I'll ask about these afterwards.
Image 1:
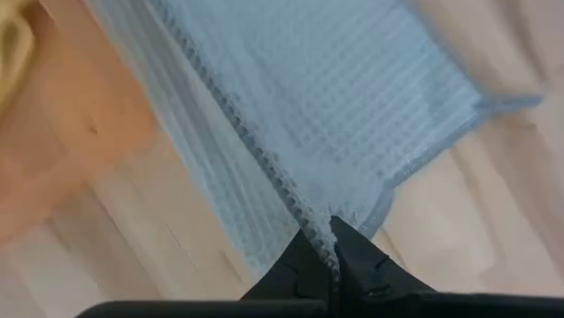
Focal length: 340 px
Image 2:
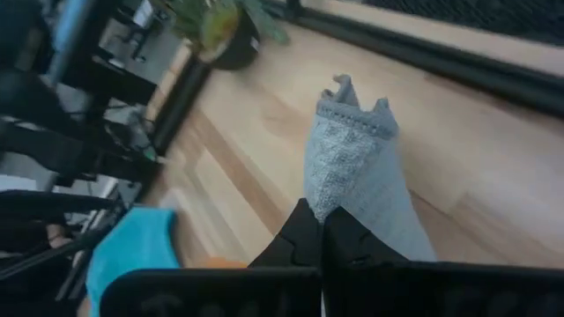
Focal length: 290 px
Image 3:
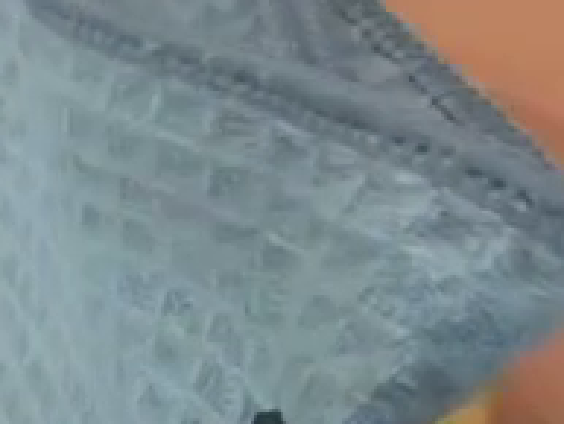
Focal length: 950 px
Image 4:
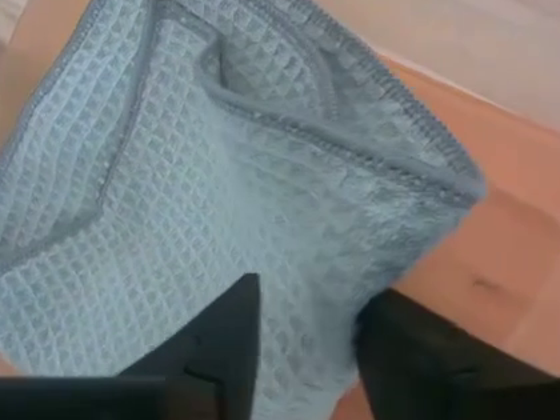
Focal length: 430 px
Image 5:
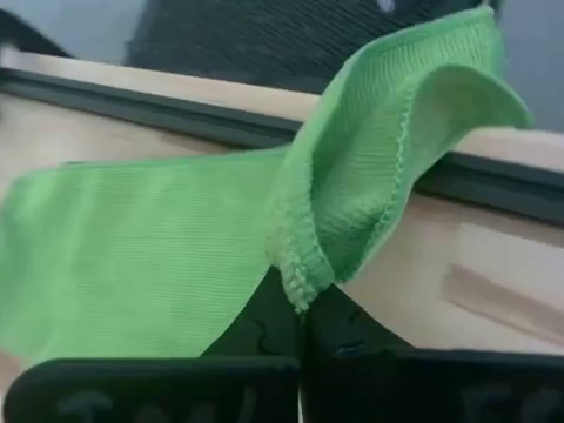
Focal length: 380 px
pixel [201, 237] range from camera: 24 cm.
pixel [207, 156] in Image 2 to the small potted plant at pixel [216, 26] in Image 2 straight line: 19 cm.
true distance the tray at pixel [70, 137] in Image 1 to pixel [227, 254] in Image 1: 13 cm.
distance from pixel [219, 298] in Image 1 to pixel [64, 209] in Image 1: 12 cm.
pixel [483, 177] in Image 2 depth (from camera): 21 cm.
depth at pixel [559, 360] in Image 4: 19 cm.
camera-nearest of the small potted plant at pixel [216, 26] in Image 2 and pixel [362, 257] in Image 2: Pixel [362, 257] in Image 2.
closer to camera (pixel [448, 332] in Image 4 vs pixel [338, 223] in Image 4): Pixel [448, 332] in Image 4.
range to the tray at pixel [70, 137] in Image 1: 22 cm.
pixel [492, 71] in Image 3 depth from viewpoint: 22 cm.
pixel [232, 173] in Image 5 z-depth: 24 cm.
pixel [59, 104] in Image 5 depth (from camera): 31 cm.
